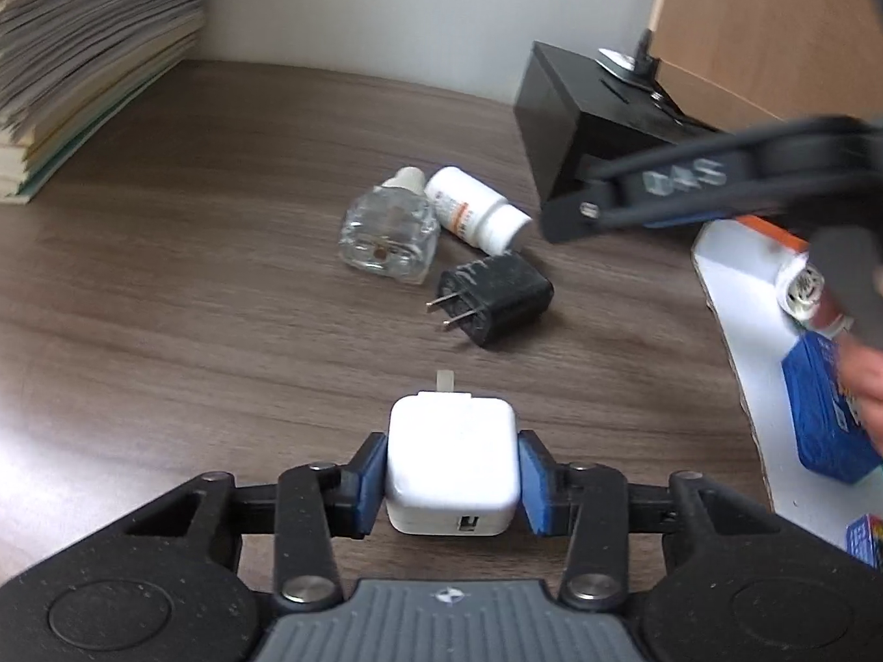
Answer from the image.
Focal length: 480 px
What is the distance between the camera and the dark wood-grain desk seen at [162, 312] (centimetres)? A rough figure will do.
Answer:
Somewhere near 19 cm.
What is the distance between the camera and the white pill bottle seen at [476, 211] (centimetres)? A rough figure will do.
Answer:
Somewhere near 25 cm.
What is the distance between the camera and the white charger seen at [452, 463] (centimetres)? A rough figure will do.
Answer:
Somewhere near 14 cm.
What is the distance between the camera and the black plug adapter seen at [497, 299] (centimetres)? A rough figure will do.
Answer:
Somewhere near 21 cm.
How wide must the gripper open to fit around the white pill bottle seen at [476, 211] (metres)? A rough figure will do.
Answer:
I'd estimate 0.03 m.
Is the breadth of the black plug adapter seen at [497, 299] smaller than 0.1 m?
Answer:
yes
